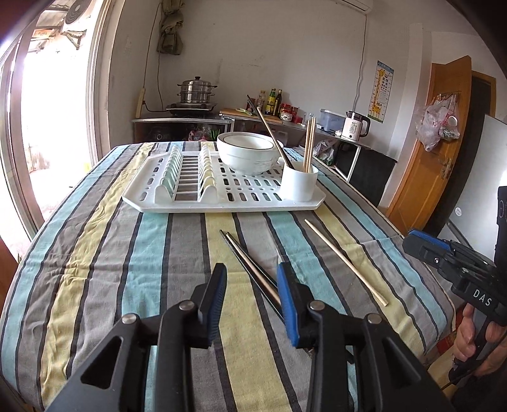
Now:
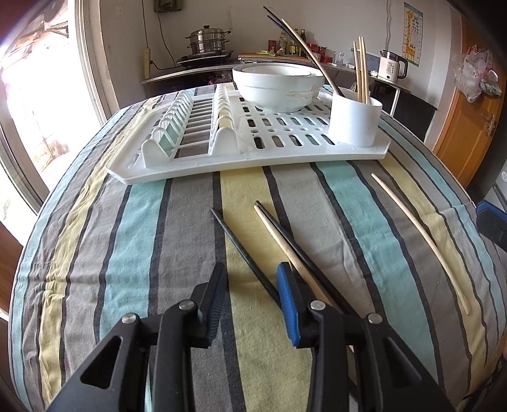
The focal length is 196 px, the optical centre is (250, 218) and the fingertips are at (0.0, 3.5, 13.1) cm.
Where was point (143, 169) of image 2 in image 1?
[153, 203]
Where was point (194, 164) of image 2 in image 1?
[188, 206]
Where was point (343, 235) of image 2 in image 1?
[278, 253]
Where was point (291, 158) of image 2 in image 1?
[250, 208]
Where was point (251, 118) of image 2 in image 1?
[226, 178]
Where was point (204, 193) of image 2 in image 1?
[195, 225]
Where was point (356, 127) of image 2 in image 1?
[298, 189]
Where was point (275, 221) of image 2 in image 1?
[238, 244]
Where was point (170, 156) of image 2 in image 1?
[172, 198]
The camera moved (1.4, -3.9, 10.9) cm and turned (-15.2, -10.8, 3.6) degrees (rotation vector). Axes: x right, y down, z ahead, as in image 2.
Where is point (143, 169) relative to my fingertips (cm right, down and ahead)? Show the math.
Match in image 1: (153, 203)
Lens distortion: significant, but it mostly cancels in the depth
Without the rotation = (153, 203) rotated by (15.2, 10.8, -3.6) degrees = (190, 156)
Disparity in x = 190 - 143 = 47 px
Pixels from centre = 190 - 250 = -60 px
Depth = (focal length * move right - pixels from centre * move ahead) / disparity = (196 * 1.4 - (-60) * 10.9) / 47 = (274.4 - (-654)) / 47 = 928.4 / 47 = 19.8 cm
Right of the camera ≈ -12.5 cm
Down from the camera ≈ -5.7 cm
From the fingertips = (right, down, depth) - fingertips = (-12.5, -5.7, 19.8) - (0.0, 3.5, 13.1) = (-12.5, -9.2, 6.7) cm
Between the fingers? no
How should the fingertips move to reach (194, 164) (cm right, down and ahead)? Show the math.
Match in image 1: (188, 206)
Lens distortion: small
Without the rotation = (188, 206) rotated by (15.2, 10.8, -3.6) degrees = (223, 156)
Disparity in x = 223 - 194 = 29 px
Pixels from centre = 223 - 250 = -27 px
Depth = (focal length * move right - pixels from centre * move ahead) / disparity = (196 * 1.4 - (-27) * 10.9) / 29 = (274.4 - (-294.3)) / 29 = 568.7 / 29 = 19.6 cm
Right of the camera ≈ -5.9 cm
Down from the camera ≈ -5.6 cm
From the fingertips = (right, down, depth) - fingertips = (-5.9, -5.6, 19.6) - (0.0, 3.5, 13.1) = (-5.9, -9.1, 6.5) cm
Between the fingers? no
